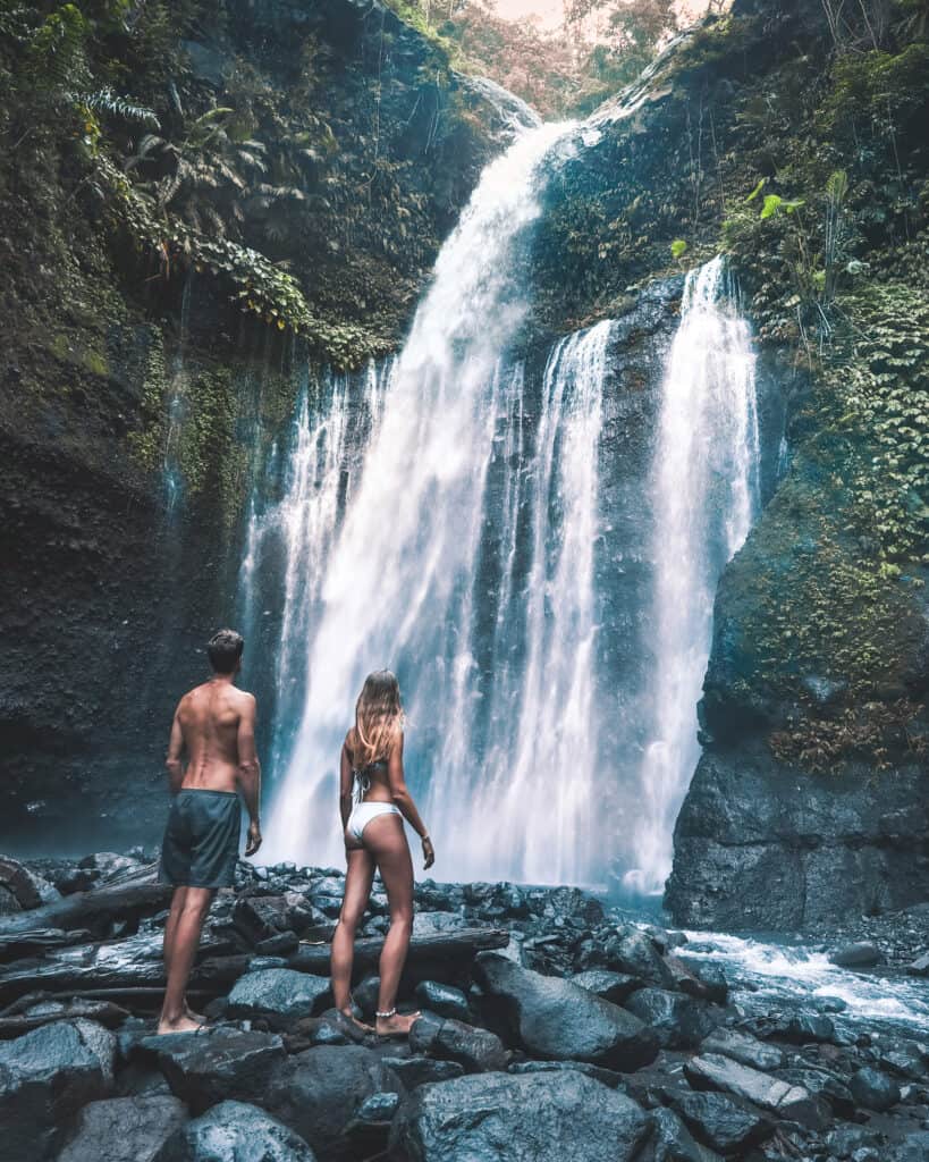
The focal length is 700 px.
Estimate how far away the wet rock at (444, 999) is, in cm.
403.9
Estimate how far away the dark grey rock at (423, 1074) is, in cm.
317.4
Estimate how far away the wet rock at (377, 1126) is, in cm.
271.1
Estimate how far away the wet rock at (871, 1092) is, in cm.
356.6
